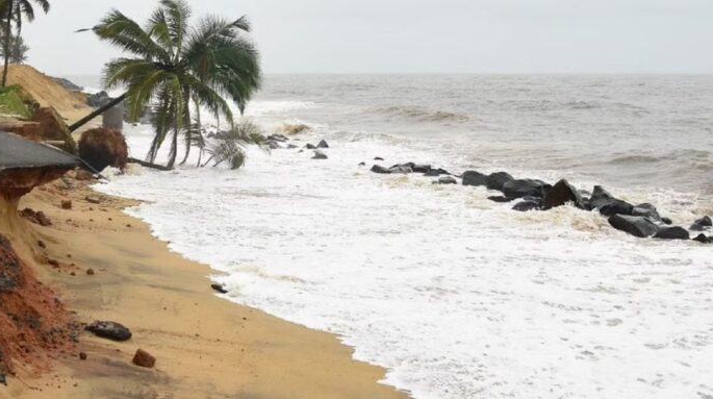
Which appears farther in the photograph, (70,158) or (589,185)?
(589,185)

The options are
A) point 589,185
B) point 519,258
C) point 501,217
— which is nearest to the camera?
point 519,258

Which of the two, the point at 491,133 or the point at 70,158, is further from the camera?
the point at 491,133

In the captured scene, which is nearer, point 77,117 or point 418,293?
point 418,293

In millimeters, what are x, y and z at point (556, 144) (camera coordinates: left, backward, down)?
(-7478, -32132, -2091)

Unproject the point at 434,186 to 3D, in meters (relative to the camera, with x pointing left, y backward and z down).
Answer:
(-1.86, -20.34, -0.31)

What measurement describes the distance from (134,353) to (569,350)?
3749 mm

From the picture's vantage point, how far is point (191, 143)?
23.5 metres

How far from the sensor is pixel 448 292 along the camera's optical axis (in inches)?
375

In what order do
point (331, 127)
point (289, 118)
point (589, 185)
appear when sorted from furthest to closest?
1. point (289, 118)
2. point (331, 127)
3. point (589, 185)

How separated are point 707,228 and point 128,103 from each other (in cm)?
1483

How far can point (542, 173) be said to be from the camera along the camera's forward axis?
80.4 ft

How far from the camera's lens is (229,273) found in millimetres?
10276

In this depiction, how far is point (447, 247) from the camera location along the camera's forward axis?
1223 cm

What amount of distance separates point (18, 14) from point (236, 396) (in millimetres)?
36854

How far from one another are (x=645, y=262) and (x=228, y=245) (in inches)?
228

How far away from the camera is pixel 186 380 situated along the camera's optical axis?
6.35 metres

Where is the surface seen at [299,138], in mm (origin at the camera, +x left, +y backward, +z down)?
(2646, -38483, -2834)

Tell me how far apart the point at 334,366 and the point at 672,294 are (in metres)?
4.70

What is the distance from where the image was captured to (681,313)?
8.96m

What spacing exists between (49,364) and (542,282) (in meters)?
6.01

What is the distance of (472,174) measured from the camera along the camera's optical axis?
21.6 meters

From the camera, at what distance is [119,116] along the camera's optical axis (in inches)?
1284
